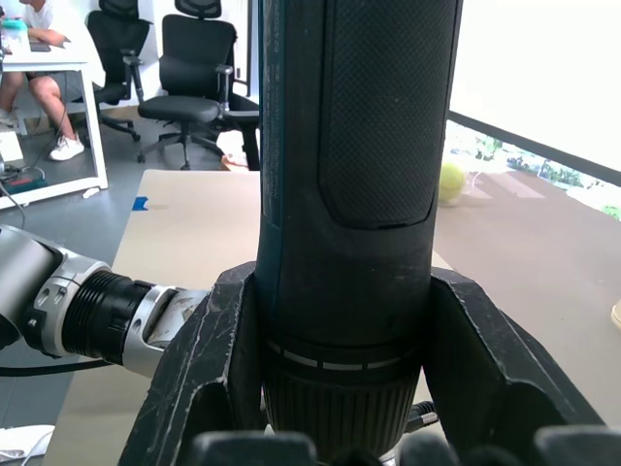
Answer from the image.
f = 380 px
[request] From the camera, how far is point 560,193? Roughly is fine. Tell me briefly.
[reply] It's 79 cm away.
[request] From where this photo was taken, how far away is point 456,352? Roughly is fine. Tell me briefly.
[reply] About 7 cm.
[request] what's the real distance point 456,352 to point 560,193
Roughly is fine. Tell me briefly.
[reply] Straight line: 88 cm.
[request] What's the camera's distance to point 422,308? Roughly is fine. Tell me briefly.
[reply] Somewhere near 8 cm.
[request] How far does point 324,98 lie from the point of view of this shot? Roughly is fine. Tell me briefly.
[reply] Roughly 6 cm from the viewpoint.
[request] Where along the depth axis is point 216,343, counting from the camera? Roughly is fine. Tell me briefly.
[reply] The camera is 6 cm from point 216,343.
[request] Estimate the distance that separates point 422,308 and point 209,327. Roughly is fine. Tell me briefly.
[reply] Estimated: 4 cm.
